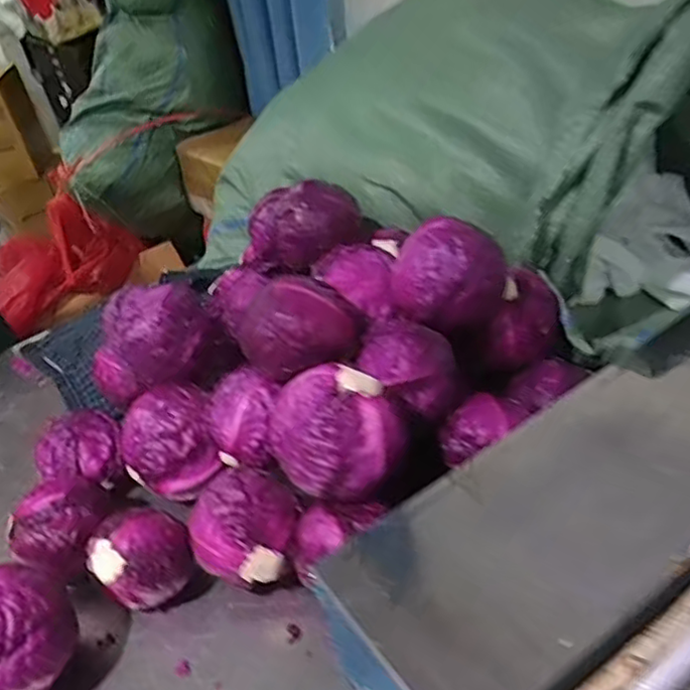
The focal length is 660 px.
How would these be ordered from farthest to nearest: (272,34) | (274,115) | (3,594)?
(272,34) → (274,115) → (3,594)

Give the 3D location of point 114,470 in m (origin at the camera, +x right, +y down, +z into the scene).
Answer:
(-0.280, 0.153, 0.780)

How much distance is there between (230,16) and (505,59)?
1.302 m

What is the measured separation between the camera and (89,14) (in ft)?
7.541

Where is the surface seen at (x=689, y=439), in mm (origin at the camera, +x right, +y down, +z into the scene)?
(280, 78, 545)

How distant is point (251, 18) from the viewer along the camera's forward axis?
1745 mm

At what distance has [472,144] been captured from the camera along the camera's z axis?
2.796 ft

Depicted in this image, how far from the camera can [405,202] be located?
0.883 m

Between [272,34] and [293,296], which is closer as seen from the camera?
[293,296]

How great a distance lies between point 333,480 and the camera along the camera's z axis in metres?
0.574

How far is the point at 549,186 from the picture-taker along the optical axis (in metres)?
0.741

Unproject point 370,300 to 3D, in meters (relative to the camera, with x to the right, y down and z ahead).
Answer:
(0.027, -0.049, 0.738)

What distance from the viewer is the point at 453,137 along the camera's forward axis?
2.826 feet

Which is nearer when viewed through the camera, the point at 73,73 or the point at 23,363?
the point at 23,363

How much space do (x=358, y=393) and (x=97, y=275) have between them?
144.8 cm

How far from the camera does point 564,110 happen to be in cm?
77.9

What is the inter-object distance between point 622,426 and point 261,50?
1.562 meters

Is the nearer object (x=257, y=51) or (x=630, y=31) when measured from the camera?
(x=630, y=31)

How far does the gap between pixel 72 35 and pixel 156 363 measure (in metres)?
2.089

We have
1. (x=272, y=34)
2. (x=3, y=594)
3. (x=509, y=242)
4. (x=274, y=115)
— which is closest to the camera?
(x=3, y=594)

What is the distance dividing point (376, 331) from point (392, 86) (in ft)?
1.359

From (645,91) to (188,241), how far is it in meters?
1.465

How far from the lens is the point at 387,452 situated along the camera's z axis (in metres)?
0.568
